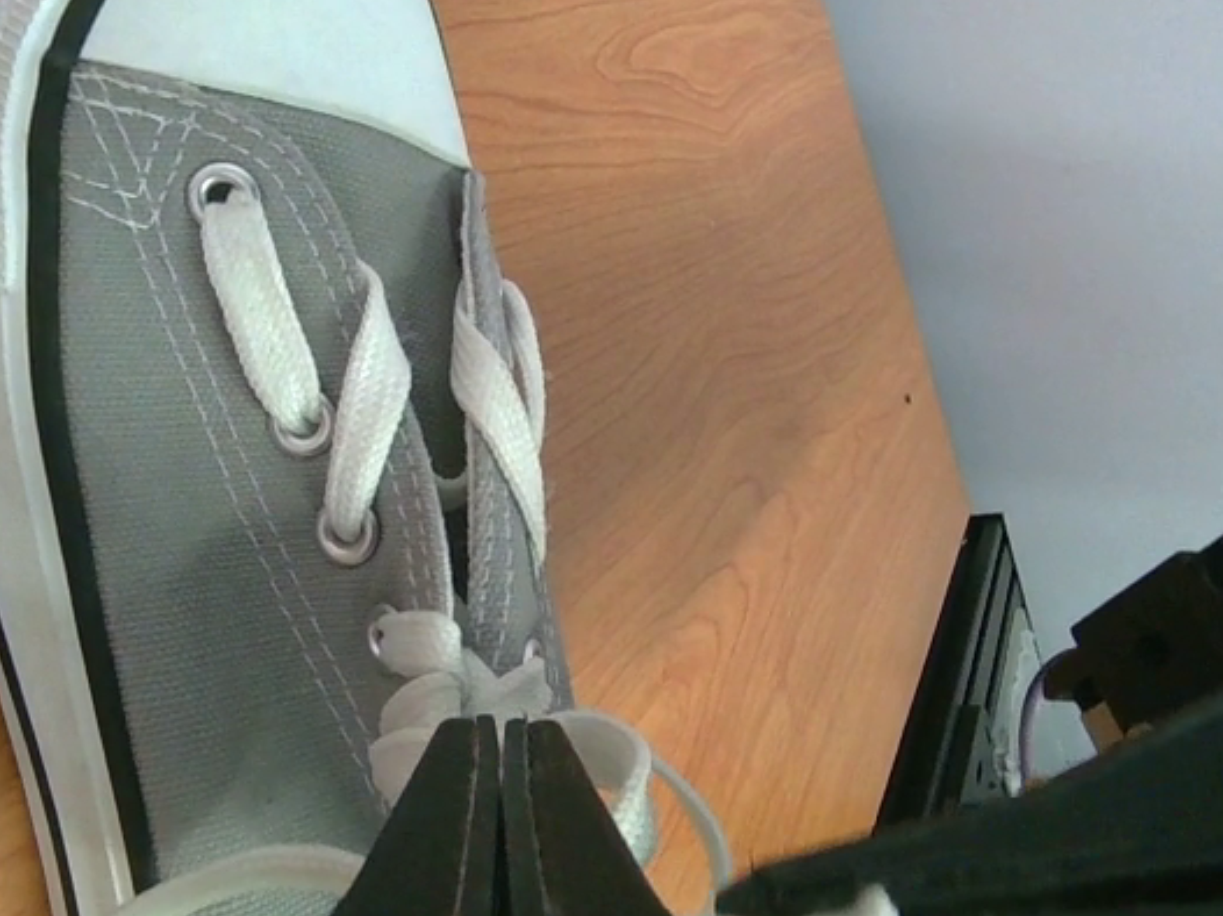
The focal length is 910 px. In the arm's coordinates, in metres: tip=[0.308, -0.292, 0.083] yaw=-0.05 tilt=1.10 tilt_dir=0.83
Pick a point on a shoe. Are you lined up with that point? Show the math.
Shoe: at (205, 491)
Spot straight below the gripper: (256, 771)
Offset right in the picture ≈ -0.012 m
Offset up in the picture ≈ 0.035 m
Picture right, in the arm's axes = (cos(yaw), sin(yaw)) = (cos(-0.05), sin(-0.05)) = (0.999, -0.050)
Picture up, in the arm's axes = (-sin(yaw), cos(yaw)) = (0.050, 0.999)
Move = offset right * picture right + offset up * picture up = -0.012 * (0.999, -0.050) + 0.035 * (0.050, 0.999) = (-0.010, 0.036) m
Goal = tip + move = (0.308, -0.292) + (-0.010, 0.036) = (0.298, -0.256) m
Distance to move = sqrt((-0.010)^2 + 0.036^2) = 0.037 m
Lined up (within 0.02 m)? 0.037 >= 0.02, so no
